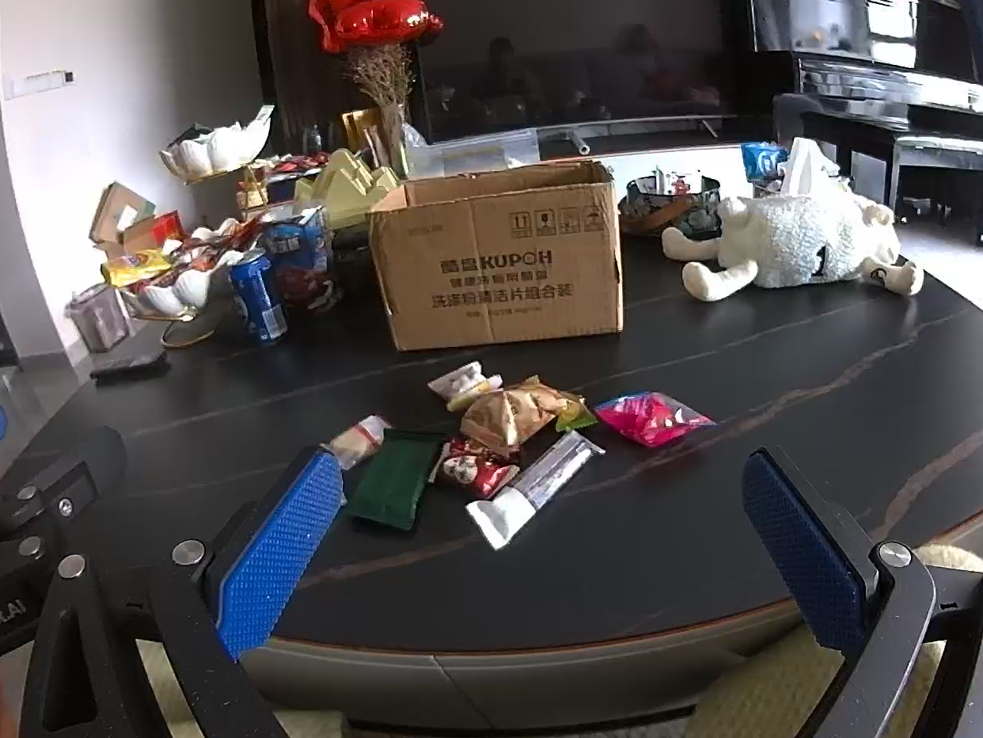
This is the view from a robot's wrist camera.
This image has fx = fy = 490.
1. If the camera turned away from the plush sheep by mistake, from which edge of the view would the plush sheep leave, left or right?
Right.
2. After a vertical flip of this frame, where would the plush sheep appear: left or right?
Right.
